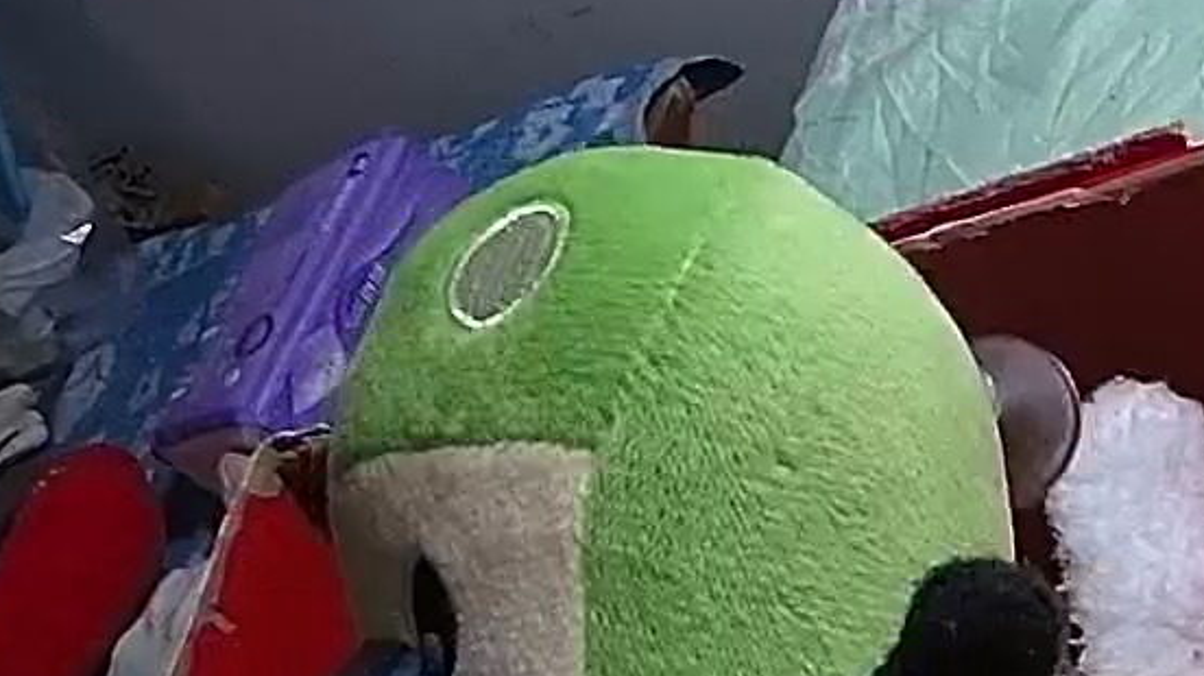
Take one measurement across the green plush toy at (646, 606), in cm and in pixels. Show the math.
Real size ≈ 4.9 cm
Endpoints: (445, 669), (1004, 497)
Apparent size = √((1004 − 445)² + (669 − 497)²) = 585 px
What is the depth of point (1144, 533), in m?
0.248
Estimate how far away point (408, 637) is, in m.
0.132
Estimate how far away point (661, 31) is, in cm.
81.1
